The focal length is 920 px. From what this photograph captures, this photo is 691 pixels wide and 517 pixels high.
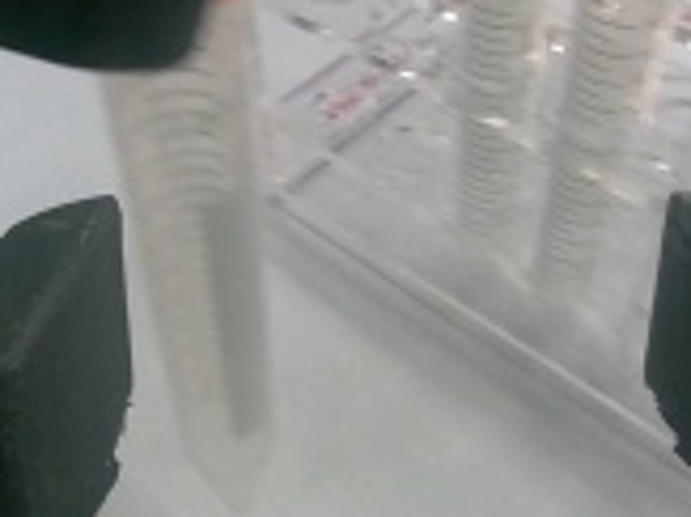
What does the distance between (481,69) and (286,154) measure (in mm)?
99

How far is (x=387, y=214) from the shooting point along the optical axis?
25.7 cm

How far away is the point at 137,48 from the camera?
0.078m

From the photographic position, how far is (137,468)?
0.692 feet

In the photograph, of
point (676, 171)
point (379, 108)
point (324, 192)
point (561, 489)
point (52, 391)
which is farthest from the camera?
point (324, 192)

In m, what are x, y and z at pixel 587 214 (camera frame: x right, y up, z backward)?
(0.049, 0.009, -0.189)

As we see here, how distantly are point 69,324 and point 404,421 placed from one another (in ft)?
0.468

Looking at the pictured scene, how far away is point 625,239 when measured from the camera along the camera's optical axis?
0.609 ft

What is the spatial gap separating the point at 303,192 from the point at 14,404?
19.9 centimetres

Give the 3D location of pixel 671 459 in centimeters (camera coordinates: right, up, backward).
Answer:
(7.3, -4.5, -20.8)

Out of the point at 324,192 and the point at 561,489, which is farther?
the point at 324,192

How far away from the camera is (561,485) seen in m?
0.204

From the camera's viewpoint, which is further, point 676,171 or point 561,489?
point 561,489

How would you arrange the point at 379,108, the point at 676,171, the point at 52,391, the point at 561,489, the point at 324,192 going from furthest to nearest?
1. the point at 324,192
2. the point at 379,108
3. the point at 561,489
4. the point at 676,171
5. the point at 52,391

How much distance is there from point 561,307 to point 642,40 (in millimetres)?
76

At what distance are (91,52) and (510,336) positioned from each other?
0.169 metres

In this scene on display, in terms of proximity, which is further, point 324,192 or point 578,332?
point 324,192

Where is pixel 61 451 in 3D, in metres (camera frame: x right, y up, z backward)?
(-0.025, -0.017, -0.081)

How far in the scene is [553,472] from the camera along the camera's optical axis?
0.206 meters

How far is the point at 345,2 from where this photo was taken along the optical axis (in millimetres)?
210

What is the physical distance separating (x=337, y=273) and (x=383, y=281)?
1.3 cm

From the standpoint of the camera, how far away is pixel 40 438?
75mm

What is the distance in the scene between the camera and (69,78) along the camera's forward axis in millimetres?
306
